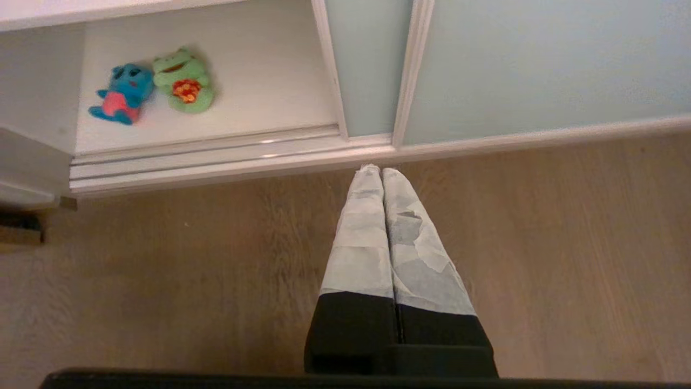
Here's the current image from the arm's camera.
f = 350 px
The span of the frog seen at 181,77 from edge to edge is 0.127 m.
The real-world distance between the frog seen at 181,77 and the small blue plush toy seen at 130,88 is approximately 0.135 m.
